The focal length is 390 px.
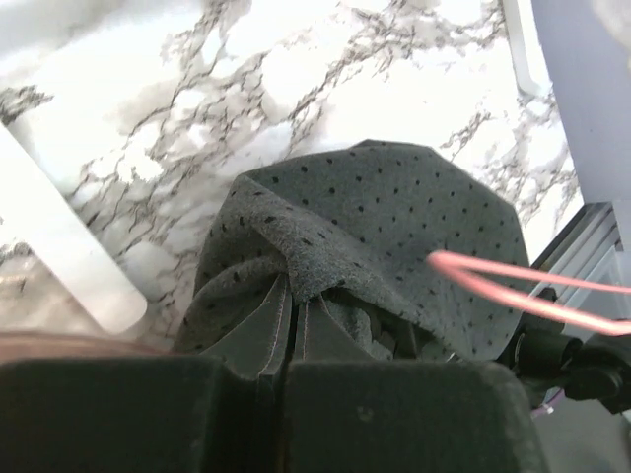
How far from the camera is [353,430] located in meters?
0.030

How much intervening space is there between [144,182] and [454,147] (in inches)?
12.58

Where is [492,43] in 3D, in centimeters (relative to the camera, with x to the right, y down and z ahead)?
(20.9, -23.6, 45.7)

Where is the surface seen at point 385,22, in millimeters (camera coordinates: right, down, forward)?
(65, -211, 369)

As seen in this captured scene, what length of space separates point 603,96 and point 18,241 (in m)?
0.685

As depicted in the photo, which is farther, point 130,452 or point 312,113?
point 312,113

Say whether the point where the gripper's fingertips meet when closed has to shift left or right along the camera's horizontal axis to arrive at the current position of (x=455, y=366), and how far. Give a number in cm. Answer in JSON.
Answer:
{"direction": "right", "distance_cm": 1.8}

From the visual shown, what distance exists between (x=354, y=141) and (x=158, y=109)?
0.551 feet

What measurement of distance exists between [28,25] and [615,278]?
808 millimetres

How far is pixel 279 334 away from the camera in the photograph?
0.299ft

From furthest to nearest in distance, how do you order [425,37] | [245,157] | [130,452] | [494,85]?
[494,85], [425,37], [245,157], [130,452]

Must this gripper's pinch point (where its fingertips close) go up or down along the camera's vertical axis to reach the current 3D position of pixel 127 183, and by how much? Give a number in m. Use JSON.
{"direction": "up", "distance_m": 0.057}

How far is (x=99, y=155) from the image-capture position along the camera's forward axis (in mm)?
245

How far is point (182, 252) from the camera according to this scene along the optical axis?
0.896 ft

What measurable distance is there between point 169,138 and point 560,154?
0.530m

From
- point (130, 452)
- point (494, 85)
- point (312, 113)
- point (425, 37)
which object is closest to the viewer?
point (130, 452)

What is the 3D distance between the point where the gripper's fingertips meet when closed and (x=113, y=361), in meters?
0.115

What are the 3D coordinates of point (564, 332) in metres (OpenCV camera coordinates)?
(0.352, 0.131, 0.546)

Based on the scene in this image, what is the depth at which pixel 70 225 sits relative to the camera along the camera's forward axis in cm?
22.1

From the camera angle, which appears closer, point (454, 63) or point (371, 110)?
point (371, 110)

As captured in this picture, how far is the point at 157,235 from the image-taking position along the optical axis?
0.264 meters

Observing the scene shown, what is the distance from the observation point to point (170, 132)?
0.267 m

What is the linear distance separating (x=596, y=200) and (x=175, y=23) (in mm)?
659

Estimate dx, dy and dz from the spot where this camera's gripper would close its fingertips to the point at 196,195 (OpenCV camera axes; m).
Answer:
(-0.081, -0.052, 0.129)

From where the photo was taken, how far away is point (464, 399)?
3.2cm

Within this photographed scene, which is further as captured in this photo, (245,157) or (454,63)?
(454,63)

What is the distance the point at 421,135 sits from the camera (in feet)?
1.302
